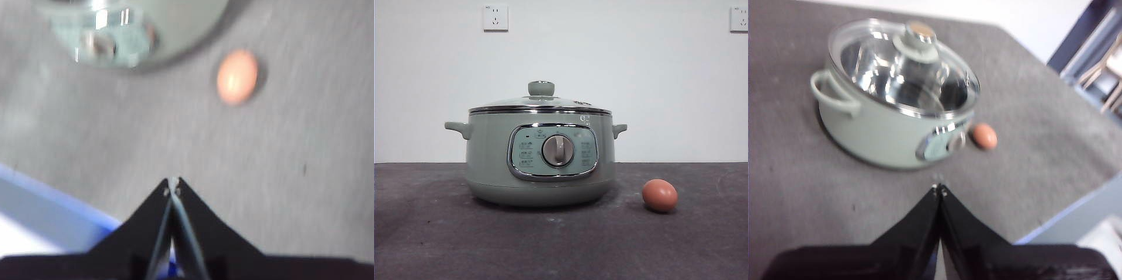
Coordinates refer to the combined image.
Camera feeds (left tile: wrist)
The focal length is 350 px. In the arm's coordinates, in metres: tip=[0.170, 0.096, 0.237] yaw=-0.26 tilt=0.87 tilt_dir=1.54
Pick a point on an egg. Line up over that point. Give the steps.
Egg: pixel (238, 75)
Spot straight below the gripper: (231, 253)
Error right in the picture ≈ 0.023 m
Error up in the picture ≈ 0.176 m
Picture right, in the arm's axes = (cos(yaw), sin(yaw)) = (cos(-0.26), sin(-0.26)) = (0.966, -0.257)
Picture up, in the arm's axes = (-sin(yaw), cos(yaw)) = (0.257, 0.966)
Move = error right × picture right + error up × picture up = 0.023 × (0.966, -0.257) + 0.176 × (0.257, 0.966) = (0.067, 0.164) m
New position = tip + move = (0.170, 0.096) + (0.067, 0.164) = (0.237, 0.260) m
Length of the move = √(0.067² + 0.164²) = 0.177 m
Lined up before the move (within 0.02 m)? 0.177 ≥ 0.02, so no
